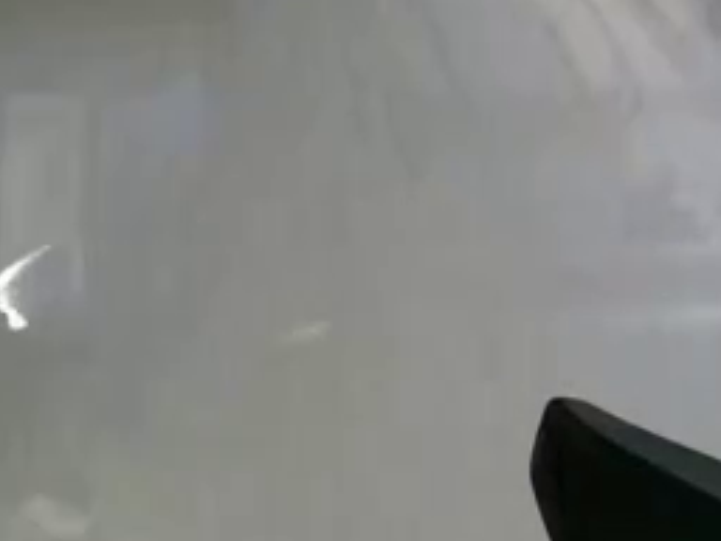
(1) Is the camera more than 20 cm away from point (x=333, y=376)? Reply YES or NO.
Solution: YES.
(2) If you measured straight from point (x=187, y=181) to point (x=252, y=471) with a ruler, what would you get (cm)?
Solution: About 11.2 cm.
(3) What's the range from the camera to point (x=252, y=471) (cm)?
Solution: About 25.4 cm.
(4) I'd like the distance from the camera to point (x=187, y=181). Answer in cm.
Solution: About 31.8 cm.
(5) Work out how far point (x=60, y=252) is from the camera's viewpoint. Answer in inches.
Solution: About 11.3 in.
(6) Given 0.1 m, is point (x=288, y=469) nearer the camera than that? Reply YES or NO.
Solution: NO.
